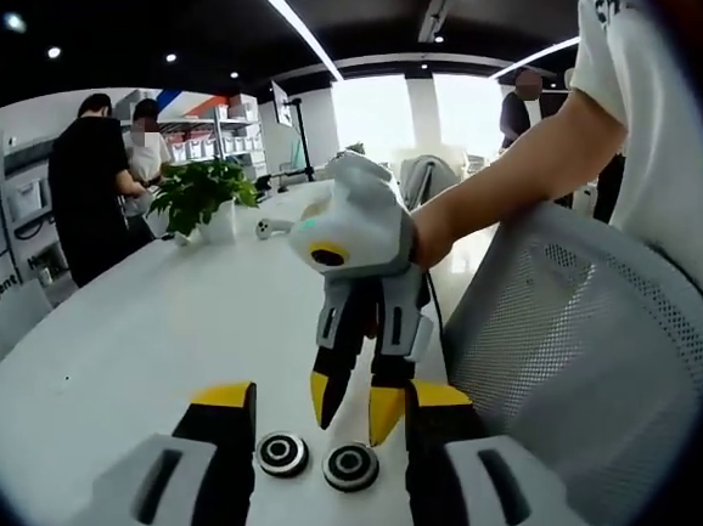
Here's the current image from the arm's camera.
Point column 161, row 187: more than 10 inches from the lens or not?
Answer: Yep
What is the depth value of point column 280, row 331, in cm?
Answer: Approx. 33.5 centimetres
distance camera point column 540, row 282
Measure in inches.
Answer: Approx. 7.4 inches
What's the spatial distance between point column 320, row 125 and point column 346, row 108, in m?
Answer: Approx. 0.692 metres
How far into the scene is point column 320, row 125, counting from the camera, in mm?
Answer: Approx. 5097 millimetres
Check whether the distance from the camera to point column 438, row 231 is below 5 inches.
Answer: Nope
